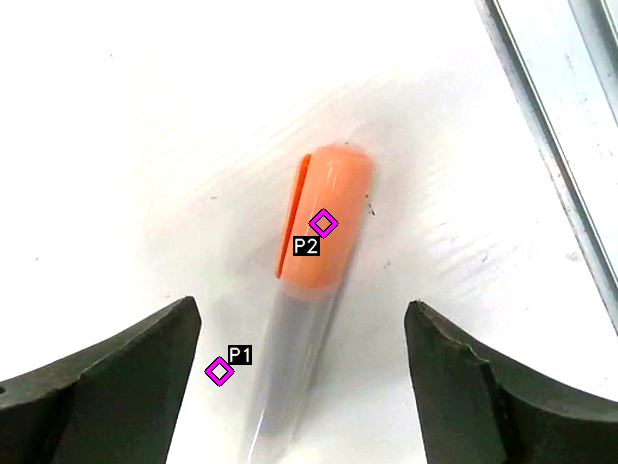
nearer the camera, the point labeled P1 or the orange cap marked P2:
the orange cap marked P2
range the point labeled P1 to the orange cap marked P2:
0.073 meters
